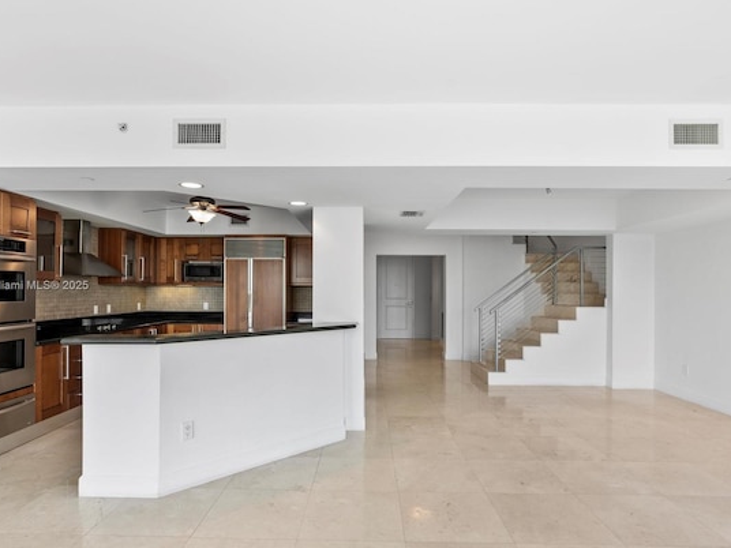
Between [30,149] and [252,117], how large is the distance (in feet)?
4.91

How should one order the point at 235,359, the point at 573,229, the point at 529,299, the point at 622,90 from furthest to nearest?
the point at 529,299 → the point at 573,229 → the point at 235,359 → the point at 622,90

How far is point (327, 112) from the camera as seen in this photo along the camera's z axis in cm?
299

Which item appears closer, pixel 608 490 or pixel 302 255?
pixel 608 490

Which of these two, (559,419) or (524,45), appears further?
(559,419)

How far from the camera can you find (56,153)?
2.97m

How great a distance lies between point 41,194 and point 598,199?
6596 mm

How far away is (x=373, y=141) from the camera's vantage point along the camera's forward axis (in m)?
3.01

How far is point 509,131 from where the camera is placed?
301cm

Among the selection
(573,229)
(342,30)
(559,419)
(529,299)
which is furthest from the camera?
(529,299)

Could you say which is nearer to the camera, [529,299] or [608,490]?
[608,490]

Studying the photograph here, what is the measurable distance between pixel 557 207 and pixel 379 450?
4284mm

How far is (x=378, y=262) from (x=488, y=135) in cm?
916

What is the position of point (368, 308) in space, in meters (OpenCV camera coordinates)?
(0.07, 0.74, 9.57)

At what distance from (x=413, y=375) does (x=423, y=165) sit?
16.3ft

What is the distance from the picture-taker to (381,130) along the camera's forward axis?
119 inches

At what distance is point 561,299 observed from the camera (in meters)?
7.91

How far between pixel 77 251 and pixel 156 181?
276cm

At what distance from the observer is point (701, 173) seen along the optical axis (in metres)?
3.24

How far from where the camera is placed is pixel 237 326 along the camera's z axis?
6836 mm

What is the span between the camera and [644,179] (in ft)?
11.3

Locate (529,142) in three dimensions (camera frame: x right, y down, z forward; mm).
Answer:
(1072, -858, 3022)

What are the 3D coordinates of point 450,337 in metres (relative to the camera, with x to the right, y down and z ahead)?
(1.67, 1.26, 8.94)
